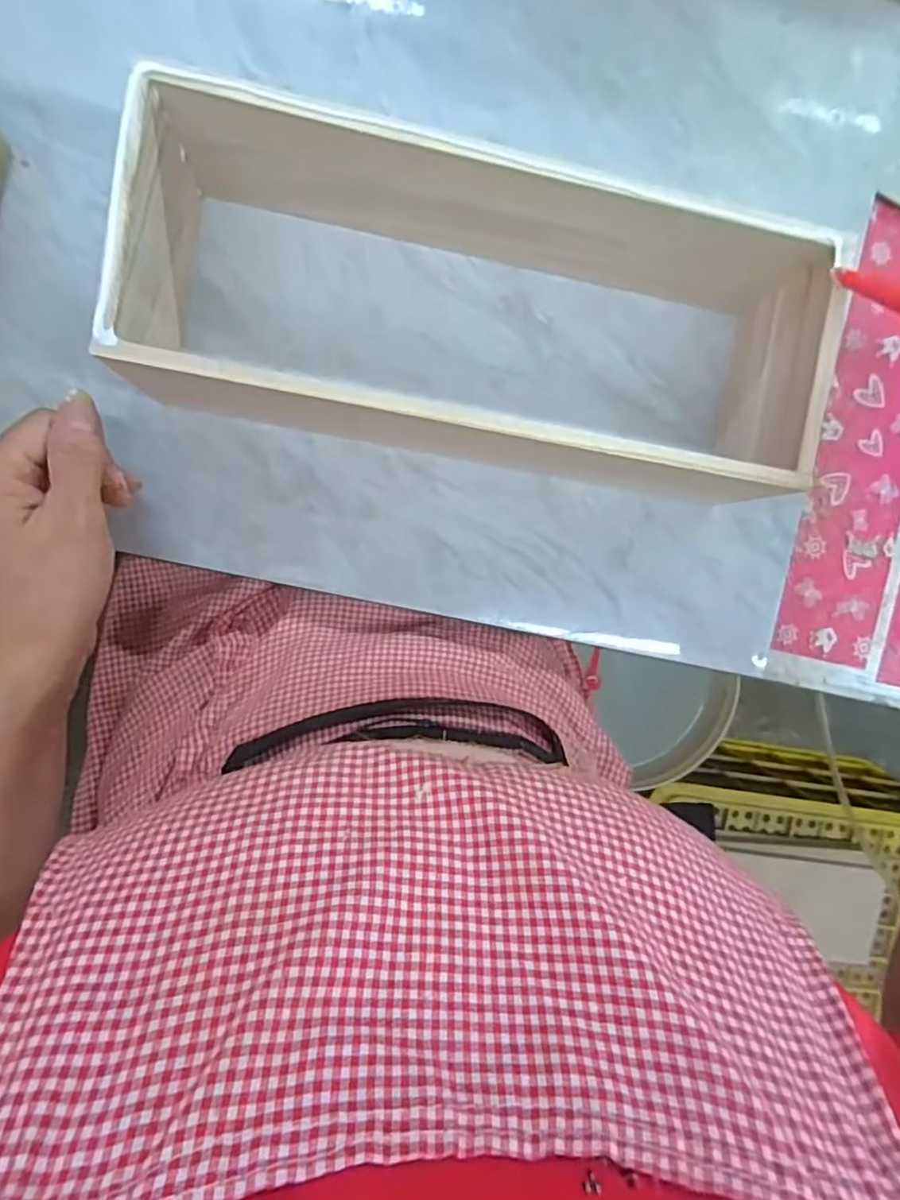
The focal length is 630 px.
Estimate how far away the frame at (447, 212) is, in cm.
32.9
